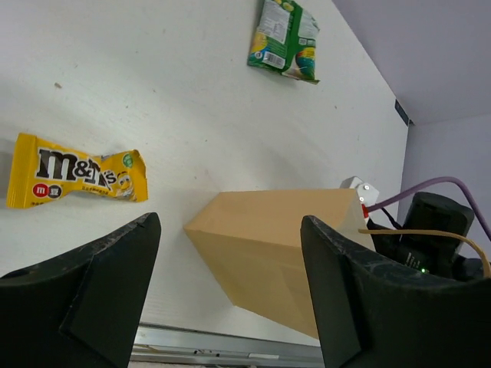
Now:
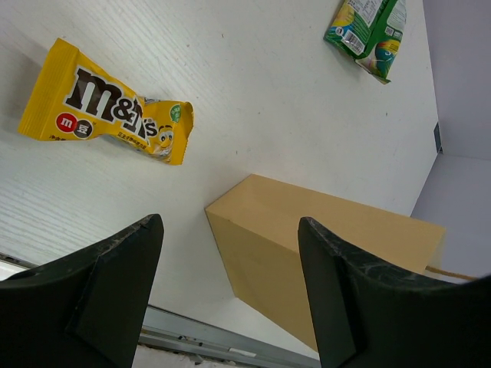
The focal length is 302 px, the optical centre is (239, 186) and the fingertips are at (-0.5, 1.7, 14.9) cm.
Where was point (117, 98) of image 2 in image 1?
[74, 162]
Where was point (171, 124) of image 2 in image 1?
[126, 170]
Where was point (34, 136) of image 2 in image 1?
[20, 206]
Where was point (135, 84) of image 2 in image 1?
[91, 148]
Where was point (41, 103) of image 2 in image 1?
[18, 181]
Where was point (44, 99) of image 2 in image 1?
[20, 177]
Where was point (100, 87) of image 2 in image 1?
[59, 157]
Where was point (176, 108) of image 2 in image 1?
[126, 156]
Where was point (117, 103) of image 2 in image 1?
[76, 166]
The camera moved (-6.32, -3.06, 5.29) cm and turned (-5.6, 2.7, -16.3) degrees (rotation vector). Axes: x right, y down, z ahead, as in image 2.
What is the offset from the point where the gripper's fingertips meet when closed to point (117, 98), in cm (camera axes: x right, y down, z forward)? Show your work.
In image 1: (74, 162)
Lens distortion: small
With the camera's turn undone = (74, 162) rotated by (5.6, -2.7, 16.3) degrees = (70, 81)
Shift in x = 70 - 117 = -47 px
Pixels from centre = 70 - 239 = -169 px
Depth = (focal length × move right - pixels from centre × move ahead) / shift = (302 × (-6.32) - (-169) × 5.29) / (-47) = (-1908.64 - (-894.01)) / (-47) = -1014.63 / (-47) = 21.6 cm
Right of the camera ≈ -8.9 cm
Down from the camera ≈ -6.4 cm
Offset = (right, down, depth) - fingertips = (-8.9, -6.4, 21.6) - (-0.5, 1.7, 14.9) = (-8.4, -8.1, 6.7) cm
Is that point where the fingertips would close? no
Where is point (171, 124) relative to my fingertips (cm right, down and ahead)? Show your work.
In image 1: (126, 170)
Lens distortion: small
With the camera's turn undone = (126, 170) rotated by (5.6, -2.7, 16.3) degrees = (121, 106)
Shift in x = 121 - 171 = -50 px
Pixels from centre = 121 - 239 = -118 px
Depth = (focal length × move right - pixels from centre × move ahead) / shift = (302 × (-6.32) - (-118) × 5.29) / (-50) = (-1908.64 - (-624.22)) / (-50) = -1284.42 / (-50) = 25.7 cm
Right of the camera = (x - centre x) × depth / focal length = (171 - 239) × 25.7 / 302 = -5.8 cm
Down from the camera = (y - centre y) × depth / focal length = (124 - 186) × 25.7 / 302 = -5.3 cm
Offset = (right, down, depth) - fingertips = (-5.8, -5.3, 25.7) - (-0.5, 1.7, 14.9) = (-5.3, -7.0, 10.8) cm
Is that point where the fingertips would close? no
